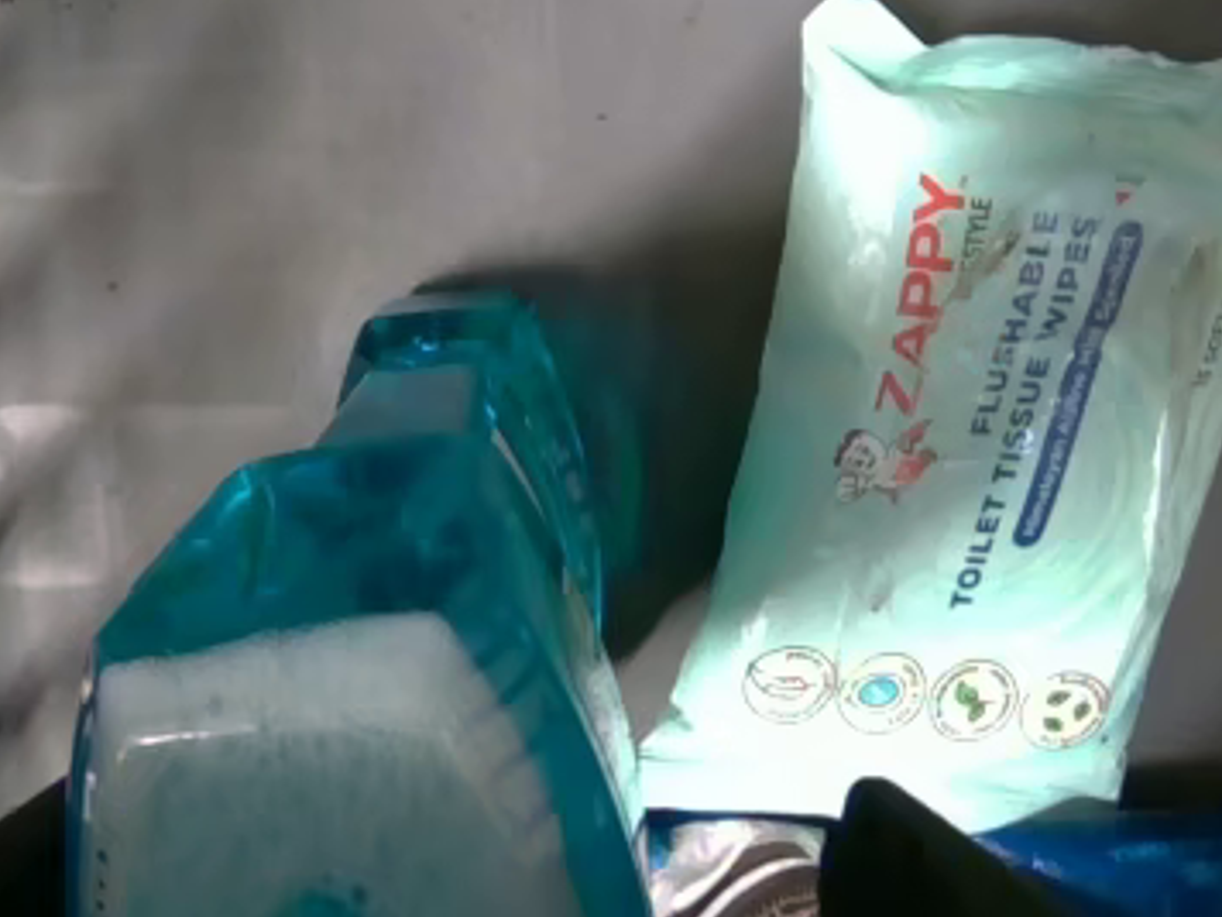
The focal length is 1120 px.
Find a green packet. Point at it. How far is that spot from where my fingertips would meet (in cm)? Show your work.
Where the fingertips would meet: at (451, 840), depth ≈ 9.5 cm
Green packet: at (1048, 187), depth ≈ 15.2 cm
Ahead = object depth − fingertip depth = 15.2 − 9.5 = 5.7 cm
Right of the fingertips ≈ 8.1 cm
Down from the fingertips ≈ -6.9 cm
Distance = √(ahead² + right² + down²) = √(5.7² + 8.1² + (-6.9)²) = 12.1 cm
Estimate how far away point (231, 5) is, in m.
0.18
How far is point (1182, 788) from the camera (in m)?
0.20
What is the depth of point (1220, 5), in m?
0.17
